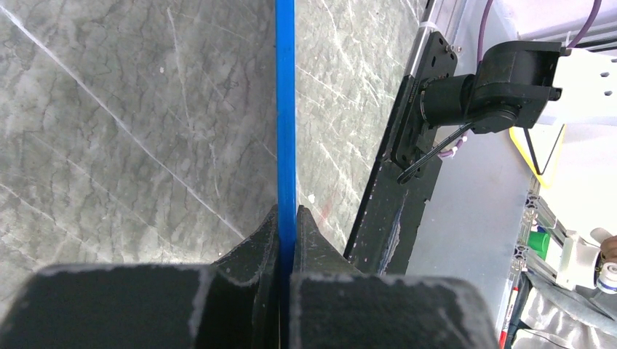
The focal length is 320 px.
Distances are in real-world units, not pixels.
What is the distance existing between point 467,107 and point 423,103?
0.212 ft

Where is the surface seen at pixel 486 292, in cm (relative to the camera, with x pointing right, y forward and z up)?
(35.3, 61.4, -22.9)

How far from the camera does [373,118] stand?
0.382 meters

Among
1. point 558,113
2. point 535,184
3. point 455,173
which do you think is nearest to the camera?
point 558,113

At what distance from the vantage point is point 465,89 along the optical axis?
372 millimetres

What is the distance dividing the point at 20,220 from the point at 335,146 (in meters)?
0.267

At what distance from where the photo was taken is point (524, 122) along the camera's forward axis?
1.079 ft

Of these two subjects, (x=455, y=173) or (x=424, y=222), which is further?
(x=455, y=173)

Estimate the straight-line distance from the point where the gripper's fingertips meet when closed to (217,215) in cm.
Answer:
14.3

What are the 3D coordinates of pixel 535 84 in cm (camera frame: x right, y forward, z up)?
(22.4, 30.6, 9.0)

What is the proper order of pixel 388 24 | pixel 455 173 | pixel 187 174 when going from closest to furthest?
1. pixel 187 174
2. pixel 388 24
3. pixel 455 173

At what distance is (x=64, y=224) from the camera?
0.207 m

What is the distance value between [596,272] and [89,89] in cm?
110.2

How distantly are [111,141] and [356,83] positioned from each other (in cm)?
25.4

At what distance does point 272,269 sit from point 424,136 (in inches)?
15.50

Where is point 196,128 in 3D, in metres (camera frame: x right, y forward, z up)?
(-0.091, 0.255, 0.039)

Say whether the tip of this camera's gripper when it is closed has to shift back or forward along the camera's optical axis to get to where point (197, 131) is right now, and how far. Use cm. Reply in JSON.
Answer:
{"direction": "forward", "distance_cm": 10.7}

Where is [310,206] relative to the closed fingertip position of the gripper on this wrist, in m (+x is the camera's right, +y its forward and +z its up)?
(0.009, 0.184, -0.015)

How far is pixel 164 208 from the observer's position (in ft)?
0.804

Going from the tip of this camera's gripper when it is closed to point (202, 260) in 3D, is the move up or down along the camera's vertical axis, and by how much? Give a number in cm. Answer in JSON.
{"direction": "down", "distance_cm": 5.4}

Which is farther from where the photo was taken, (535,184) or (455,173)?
(535,184)

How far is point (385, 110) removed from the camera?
0.393m

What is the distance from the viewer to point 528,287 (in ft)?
2.879

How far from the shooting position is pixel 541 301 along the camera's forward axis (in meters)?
0.890

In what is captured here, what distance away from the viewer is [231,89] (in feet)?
0.888

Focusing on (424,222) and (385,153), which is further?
(424,222)

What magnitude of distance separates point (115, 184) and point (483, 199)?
22.94 inches
